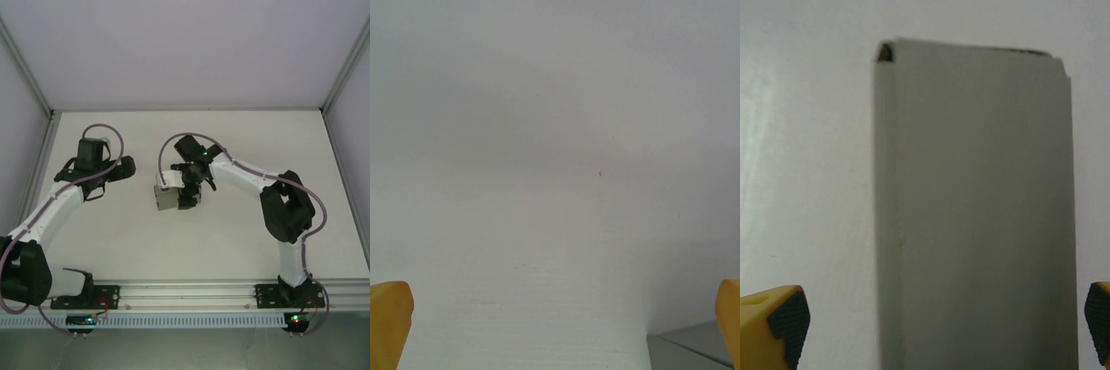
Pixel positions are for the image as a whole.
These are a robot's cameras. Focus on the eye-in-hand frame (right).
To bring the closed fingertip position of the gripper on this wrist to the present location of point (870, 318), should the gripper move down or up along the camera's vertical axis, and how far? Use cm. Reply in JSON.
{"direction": "down", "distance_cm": 3.5}

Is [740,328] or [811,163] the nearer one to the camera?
[740,328]

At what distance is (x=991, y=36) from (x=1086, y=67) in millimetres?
62

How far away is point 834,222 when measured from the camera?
16.0 centimetres

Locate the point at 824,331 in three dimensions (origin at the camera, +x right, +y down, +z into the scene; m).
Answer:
(-0.052, 0.076, 0.158)

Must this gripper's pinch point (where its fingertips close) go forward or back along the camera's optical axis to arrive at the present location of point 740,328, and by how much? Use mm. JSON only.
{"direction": "back", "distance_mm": 25}

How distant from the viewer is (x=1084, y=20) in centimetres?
17.6

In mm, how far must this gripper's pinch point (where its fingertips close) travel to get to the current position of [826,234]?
89

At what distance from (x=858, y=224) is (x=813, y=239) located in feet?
0.077

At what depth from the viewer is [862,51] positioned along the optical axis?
0.536 ft

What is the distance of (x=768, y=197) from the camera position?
157 mm

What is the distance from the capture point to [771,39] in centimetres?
15.9

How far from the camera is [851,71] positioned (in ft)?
0.533

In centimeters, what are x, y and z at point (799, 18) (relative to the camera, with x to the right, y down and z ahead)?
(-6.5, -8.7, 16.1)

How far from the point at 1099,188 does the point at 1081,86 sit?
0.205 feet

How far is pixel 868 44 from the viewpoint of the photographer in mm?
164

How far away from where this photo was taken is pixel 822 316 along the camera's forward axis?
158 millimetres

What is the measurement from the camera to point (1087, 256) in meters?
0.172

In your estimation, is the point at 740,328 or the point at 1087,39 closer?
the point at 740,328

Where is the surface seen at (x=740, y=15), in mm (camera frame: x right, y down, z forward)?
(-93, -86, 158)

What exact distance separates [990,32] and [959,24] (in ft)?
0.061

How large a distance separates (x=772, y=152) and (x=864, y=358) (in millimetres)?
117

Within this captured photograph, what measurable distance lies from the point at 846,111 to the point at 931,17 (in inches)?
2.80

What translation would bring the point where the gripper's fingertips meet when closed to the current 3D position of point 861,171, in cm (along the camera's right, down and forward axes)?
(-4.1, -4.3, 6.8)

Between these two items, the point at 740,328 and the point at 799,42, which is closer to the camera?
the point at 740,328
